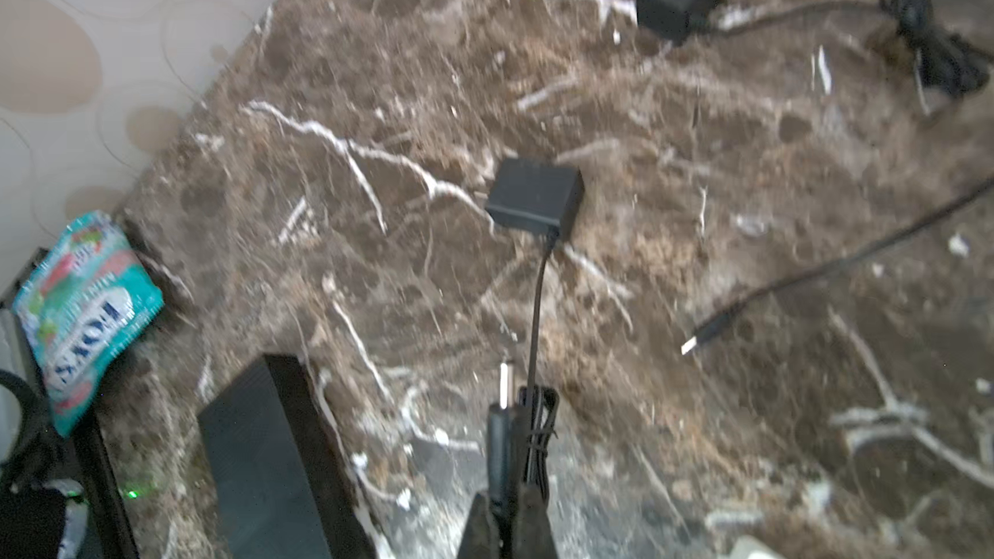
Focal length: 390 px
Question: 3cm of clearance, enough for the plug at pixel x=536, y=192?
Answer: No.

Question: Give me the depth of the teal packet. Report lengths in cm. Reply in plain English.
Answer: 33.7cm.

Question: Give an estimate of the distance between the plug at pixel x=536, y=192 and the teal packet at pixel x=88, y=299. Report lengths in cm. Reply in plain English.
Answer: ~40.3cm

